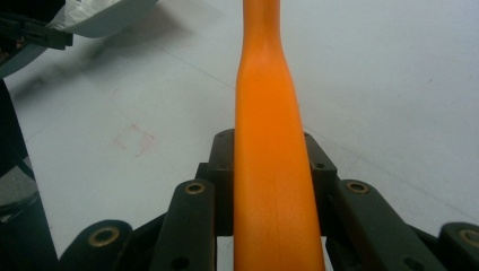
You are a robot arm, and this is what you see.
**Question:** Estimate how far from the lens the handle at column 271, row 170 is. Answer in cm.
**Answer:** The distance from the camera to the handle at column 271, row 170 is 7.4 cm.

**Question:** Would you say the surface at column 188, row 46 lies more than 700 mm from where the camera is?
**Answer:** No.

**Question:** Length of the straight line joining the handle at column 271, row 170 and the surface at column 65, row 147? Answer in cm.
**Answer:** Straight-line distance, the handle at column 271, row 170 to the surface at column 65, row 147: 27.5 cm.

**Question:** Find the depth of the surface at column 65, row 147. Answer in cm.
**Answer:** Measured from the camera, the surface at column 65, row 147 is 26.4 cm away.

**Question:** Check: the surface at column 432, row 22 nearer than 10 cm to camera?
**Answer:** No.

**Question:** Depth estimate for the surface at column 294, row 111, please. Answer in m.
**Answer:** The range from the camera to the surface at column 294, row 111 is 0.086 m.

